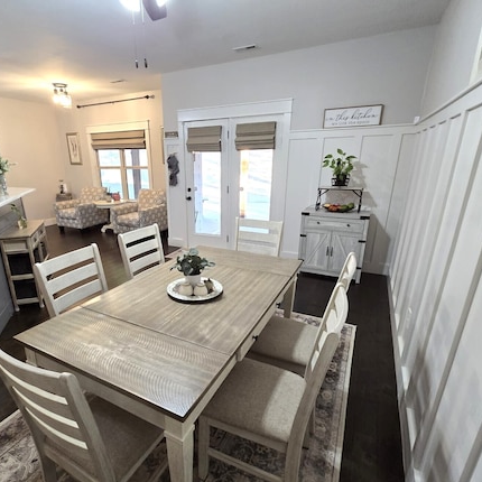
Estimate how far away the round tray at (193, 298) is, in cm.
163.1
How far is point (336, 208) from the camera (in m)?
3.51
